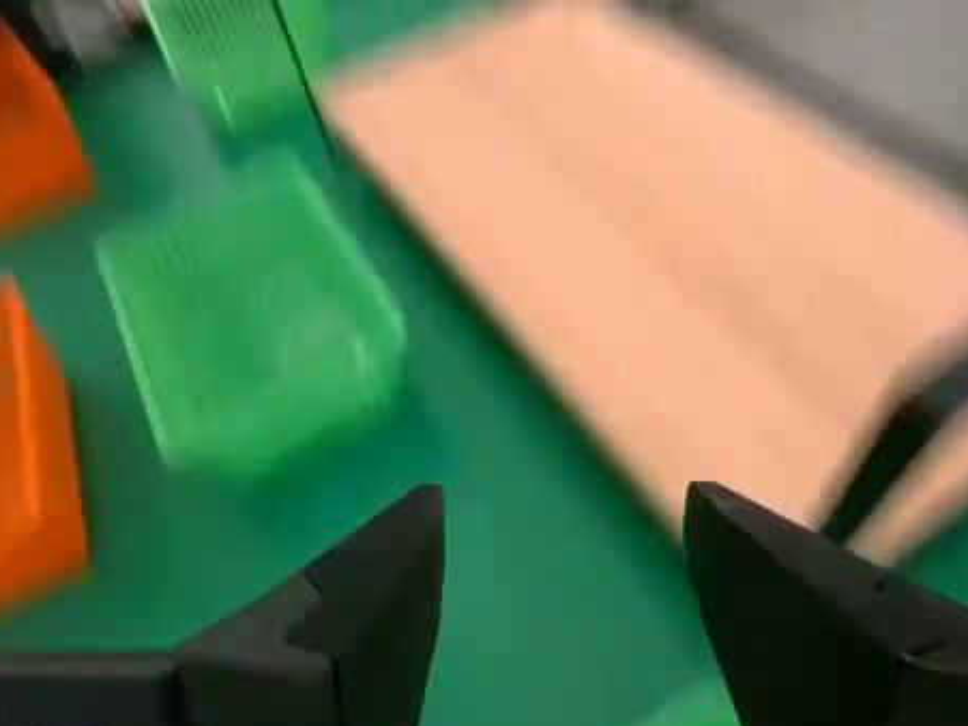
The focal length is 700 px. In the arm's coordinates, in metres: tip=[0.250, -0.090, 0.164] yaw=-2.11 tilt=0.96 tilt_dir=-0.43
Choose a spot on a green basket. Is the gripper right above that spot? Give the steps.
Green basket: pixel (252, 301)
Where the gripper would land: (598, 704)
Error right in the picture ≈ -0.174 m
Error up in the picture ≈ 0.208 m
Picture right, in the arm's axes = (cos(yaw), sin(yaw)) = (cos(-2.11), sin(-2.11)) = (-0.513, -0.858)
Picture up, in the arm's axes = (-sin(yaw), cos(yaw)) = (0.858, -0.513)
Move = error right * picture right + error up * picture up = -0.174 * (-0.513, -0.858) + 0.208 * (0.858, -0.513) = (0.268, 0.043) m
Goal = tip + move = (0.250, -0.090) + (0.268, 0.043) = (0.518, -0.047) m
Distance to move = sqrt(0.268^2 + 0.043^2) = 0.271 m
Lined up (within 0.02 m)? 0.271 >= 0.02, so no
